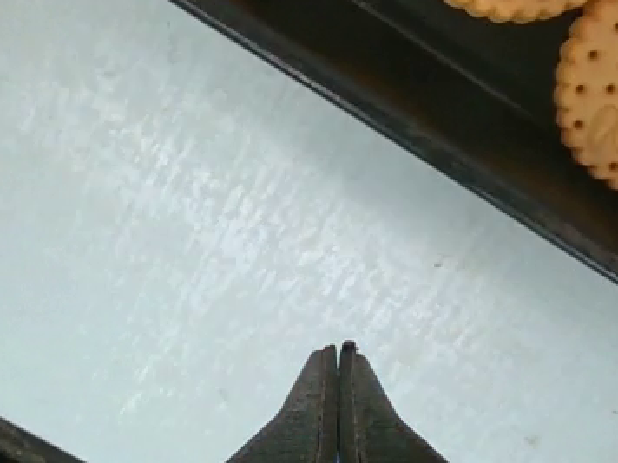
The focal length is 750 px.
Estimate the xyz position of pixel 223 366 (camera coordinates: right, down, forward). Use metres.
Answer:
(-0.024, 0.038, 0.206)

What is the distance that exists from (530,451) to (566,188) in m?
0.084

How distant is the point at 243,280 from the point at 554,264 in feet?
0.256

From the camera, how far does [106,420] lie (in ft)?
0.723

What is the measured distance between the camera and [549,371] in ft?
0.627

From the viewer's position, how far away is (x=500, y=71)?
0.536 feet

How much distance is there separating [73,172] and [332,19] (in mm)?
77

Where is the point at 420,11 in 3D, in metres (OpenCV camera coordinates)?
(0.024, -0.047, 0.162)

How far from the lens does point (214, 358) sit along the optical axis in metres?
0.206

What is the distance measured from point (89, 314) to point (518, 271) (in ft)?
0.375

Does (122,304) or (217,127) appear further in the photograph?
(122,304)

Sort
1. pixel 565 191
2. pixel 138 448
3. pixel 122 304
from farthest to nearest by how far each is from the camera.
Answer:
pixel 138 448
pixel 122 304
pixel 565 191

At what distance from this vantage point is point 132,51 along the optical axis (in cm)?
17.5

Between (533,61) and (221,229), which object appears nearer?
(533,61)

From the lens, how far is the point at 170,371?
0.688 feet

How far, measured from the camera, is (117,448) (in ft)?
0.735

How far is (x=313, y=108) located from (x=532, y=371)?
8.9 centimetres

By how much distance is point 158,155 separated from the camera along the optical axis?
0.184 m

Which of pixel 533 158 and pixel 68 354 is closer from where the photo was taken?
pixel 533 158

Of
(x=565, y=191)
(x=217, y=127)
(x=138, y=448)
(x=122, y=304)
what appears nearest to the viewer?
(x=565, y=191)

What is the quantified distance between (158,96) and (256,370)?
7.7 cm

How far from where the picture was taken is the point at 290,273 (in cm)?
19.1

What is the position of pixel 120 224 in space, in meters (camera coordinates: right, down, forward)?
(-0.048, -0.001, 0.193)
